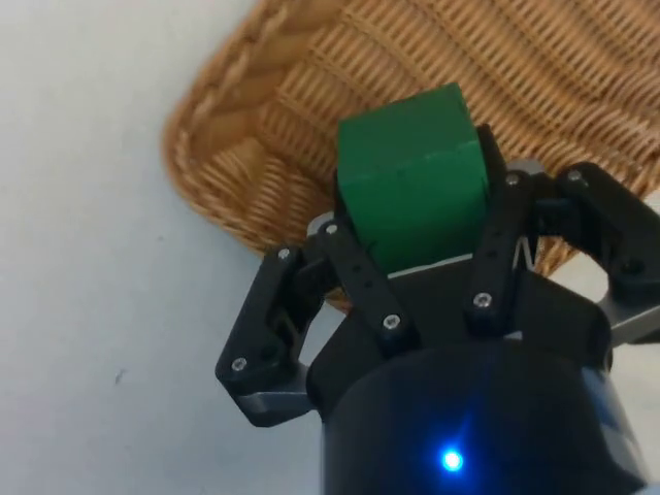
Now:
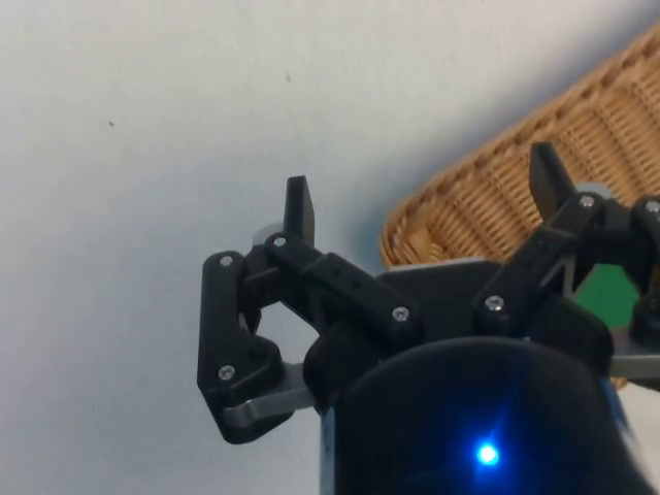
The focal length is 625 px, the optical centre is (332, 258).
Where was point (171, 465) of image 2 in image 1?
[88, 457]
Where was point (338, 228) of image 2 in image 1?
[162, 161]
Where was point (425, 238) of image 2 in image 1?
[255, 151]
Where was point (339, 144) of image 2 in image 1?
[121, 55]
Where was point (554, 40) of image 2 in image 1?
out of view
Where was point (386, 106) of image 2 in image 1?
out of view
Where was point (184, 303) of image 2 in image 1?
[24, 283]
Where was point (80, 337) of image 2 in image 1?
out of view
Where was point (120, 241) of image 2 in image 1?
out of view
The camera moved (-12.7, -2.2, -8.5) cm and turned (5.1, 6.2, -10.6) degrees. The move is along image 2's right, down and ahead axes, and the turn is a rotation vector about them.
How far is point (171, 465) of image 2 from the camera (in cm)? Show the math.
In image 1: (88, 457)
Lens distortion: small
With the camera's turn undone = (88, 457) rotated by (-5.1, -6.2, 10.6) degrees = (-44, 473)
Shift in x = -44 - 171 = -215 px
Pixels from centre = -44 - 332 = -376 px
Depth = (focal length * move right - pixels from centre * move ahead) / shift = (625 * (-12.7) - (-376) * (-8.5)) / (-215) = (-7937.5 - 3196) / (-215) = -11133.5 / (-215) = 51.8 cm
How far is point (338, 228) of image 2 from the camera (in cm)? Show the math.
In image 1: (162, 161)
Lens distortion: small
With the camera's turn undone = (162, 161) rotated by (-5.1, -6.2, 10.6) degrees = (106, 178)
Shift in x = 106 - 338 = -232 px
Pixels from centre = 106 - 332 = -226 px
Depth = (focal length * move right - pixels from centre * move ahead) / shift = (625 * (-12.7) - (-226) * (-8.5)) / (-232) = (-7937.5 - 1921) / (-232) = -9858.5 / (-232) = 42.5 cm
